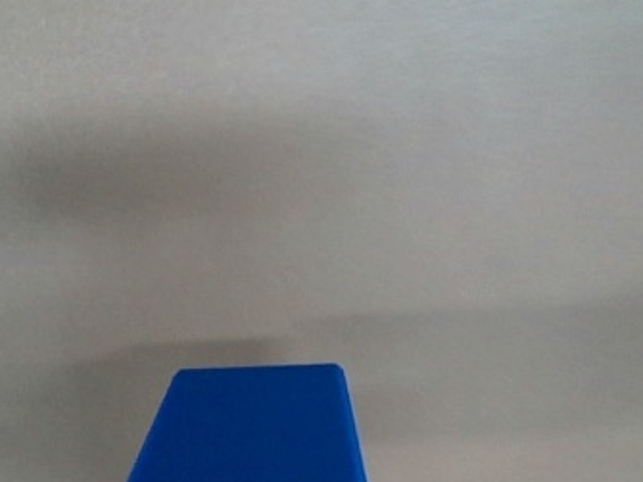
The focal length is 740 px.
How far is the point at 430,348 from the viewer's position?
0.255m

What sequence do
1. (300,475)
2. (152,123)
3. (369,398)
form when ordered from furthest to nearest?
1. (369,398)
2. (152,123)
3. (300,475)

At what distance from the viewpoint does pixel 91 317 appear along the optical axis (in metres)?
0.244

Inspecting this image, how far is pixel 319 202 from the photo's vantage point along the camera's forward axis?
0.242 m

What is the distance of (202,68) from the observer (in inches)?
9.09

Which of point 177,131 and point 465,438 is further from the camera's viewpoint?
point 465,438

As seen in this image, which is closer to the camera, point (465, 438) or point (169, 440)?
point (169, 440)

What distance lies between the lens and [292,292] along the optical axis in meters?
0.247

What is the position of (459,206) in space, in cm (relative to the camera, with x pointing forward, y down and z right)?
(24.6, -1.1, 4.5)

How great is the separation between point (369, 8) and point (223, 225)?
0.267 ft

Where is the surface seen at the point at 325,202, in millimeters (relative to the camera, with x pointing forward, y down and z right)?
(242, -12, 1)

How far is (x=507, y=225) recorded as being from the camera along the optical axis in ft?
0.815

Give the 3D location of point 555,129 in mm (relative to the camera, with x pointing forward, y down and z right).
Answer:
(243, -36, 76)

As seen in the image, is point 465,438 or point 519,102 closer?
point 519,102

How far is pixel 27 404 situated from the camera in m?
0.248

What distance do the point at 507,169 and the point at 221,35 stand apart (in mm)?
101

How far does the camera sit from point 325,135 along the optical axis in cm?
23.8

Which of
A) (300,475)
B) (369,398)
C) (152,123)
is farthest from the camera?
(369,398)

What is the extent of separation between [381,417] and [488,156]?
0.097 m

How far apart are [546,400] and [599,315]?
0.115ft

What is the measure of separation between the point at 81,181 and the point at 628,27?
0.180 m

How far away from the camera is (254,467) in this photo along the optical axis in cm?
14.0

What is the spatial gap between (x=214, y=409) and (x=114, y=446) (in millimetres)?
102
